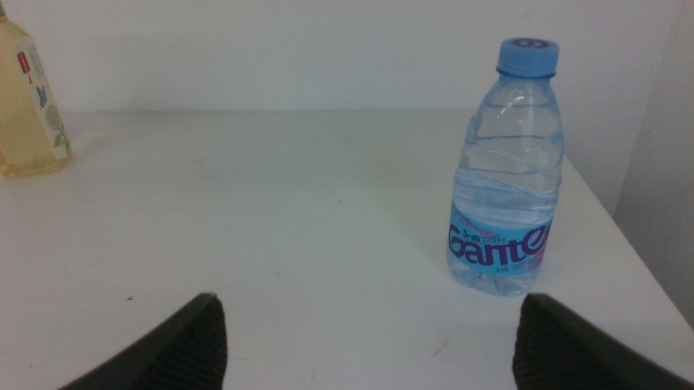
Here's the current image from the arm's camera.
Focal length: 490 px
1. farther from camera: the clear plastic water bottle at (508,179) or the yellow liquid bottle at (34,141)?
the yellow liquid bottle
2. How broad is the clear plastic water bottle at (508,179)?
59 millimeters
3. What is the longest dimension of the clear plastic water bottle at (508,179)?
166 millimeters
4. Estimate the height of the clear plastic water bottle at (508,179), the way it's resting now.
169 millimeters
